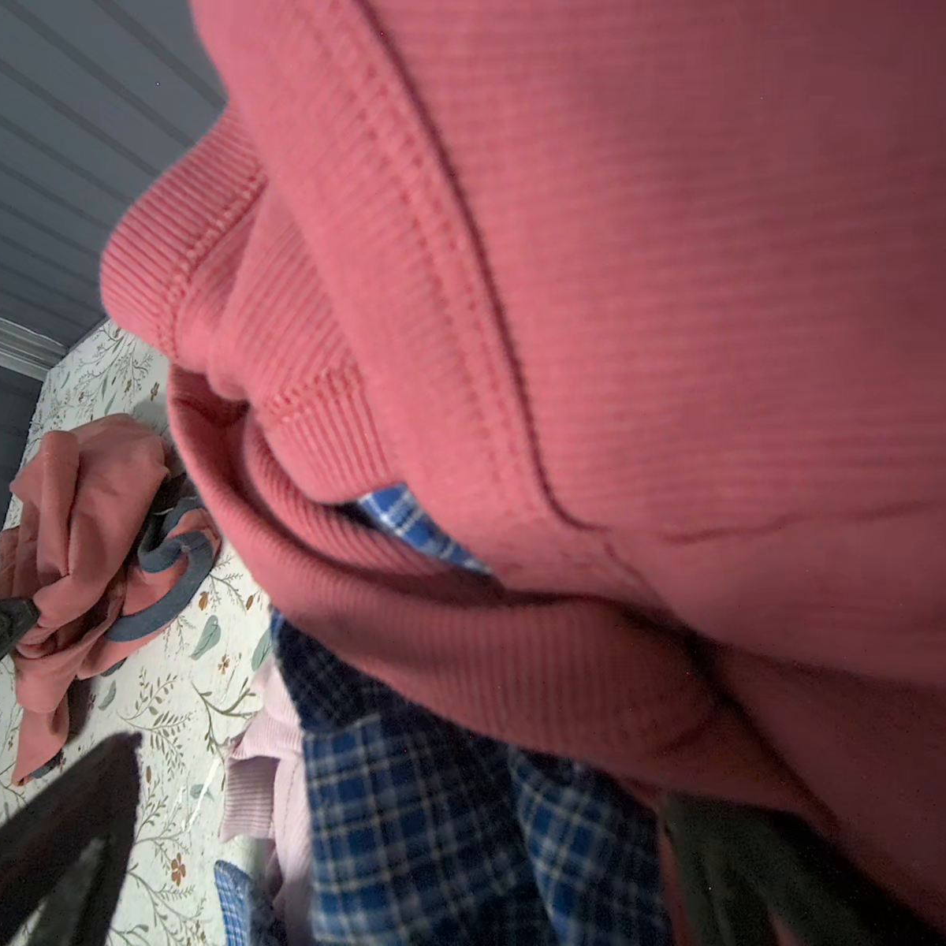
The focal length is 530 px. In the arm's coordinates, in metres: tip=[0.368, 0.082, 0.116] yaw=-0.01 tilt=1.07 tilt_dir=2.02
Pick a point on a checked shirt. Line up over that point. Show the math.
Checked shirt: at (413, 818)
Spot straight below the gripper: (456, 762)
Gap right in the image ≈ -0.005 m
Gap up in the image ≈ -0.008 m
Image right, in the arm's axes = (cos(yaw), sin(yaw)) = (cos(-0.01), sin(-0.01)) = (1.000, -0.010)
Image up, in the arm's axes = (-sin(yaw), cos(yaw)) = (0.010, 1.000)
Move = gap right * image right + gap up * image up = -0.005 * (1.000, -0.010) + (-0.008) * (0.010, 1.000) = (-0.005, -0.008) m
New position = tip + move = (0.368, 0.082) + (-0.005, -0.008) = (0.363, 0.074) m
Distance to move = sqrt((-0.005)^2 + (-0.008)^2) = 0.009 m
Lined up before the move (within 0.02 m)? 0.009 < 0.02, so yes
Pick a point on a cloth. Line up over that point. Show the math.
Cloth: at (86, 491)
Spot straight below the gripper: (456, 762)
Gap right in the image ≈ -0.319 m
Gap up in the image ≈ 0.147 m
Image right, in the arm's axes = (cos(yaw), sin(yaw)) = (cos(-0.01), sin(-0.01)) = (1.000, -0.010)
Image up, in the arm's axes = (-sin(yaw), cos(yaw)) = (0.010, 1.000)
Move = gap right * image right + gap up * image up = -0.319 * (1.000, -0.010) + 0.147 * (0.010, 1.000) = (-0.318, 0.150) m
New position = tip + move = (0.368, 0.082) + (-0.318, 0.150) = (0.050, 0.232) m
Distance to move = sqrt((-0.318)^2 + 0.150^2) = 0.352 m
Lined up before the move (within 0.02 m)? 0.352 >= 0.02, so no
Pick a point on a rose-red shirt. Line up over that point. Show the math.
Rose-red shirt: at (740, 328)
Spot straight below the gripper: (456, 762)
Gap right in the image ≈ 0.068 m
Gap up in the image ≈ 0.034 m
Image right, in the arm's axes = (cos(yaw), sin(yaw)) = (cos(-0.01), sin(-0.01)) = (1.000, -0.010)
Image up, in the arm's axes = (-sin(yaw), cos(yaw)) = (0.010, 1.000)
Move = gap right * image right + gap up * image up = 0.068 * (1.000, -0.010) + 0.034 * (0.010, 1.000) = (0.068, 0.033) m
New position = tip + move = (0.368, 0.082) + (0.068, 0.033) = (0.436, 0.115) m
Distance to move = sqrt(0.068^2 + 0.033^2) = 0.076 m
Lined up before the move (within 0.02 m)? 0.076 >= 0.02, so no
